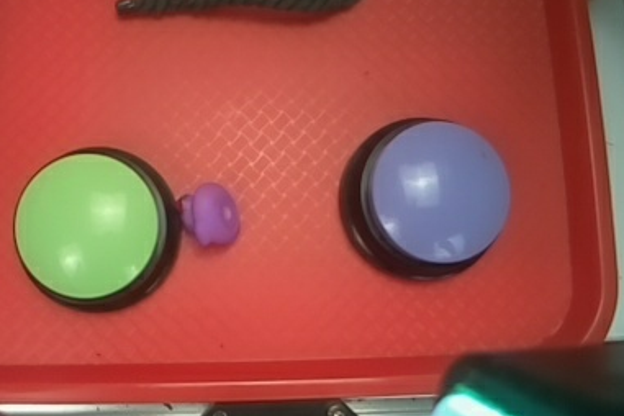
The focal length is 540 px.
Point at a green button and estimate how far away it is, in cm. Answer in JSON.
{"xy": [95, 230], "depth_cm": 25.7}
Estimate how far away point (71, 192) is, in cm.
25.7
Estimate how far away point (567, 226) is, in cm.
30.3
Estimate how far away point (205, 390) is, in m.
0.280
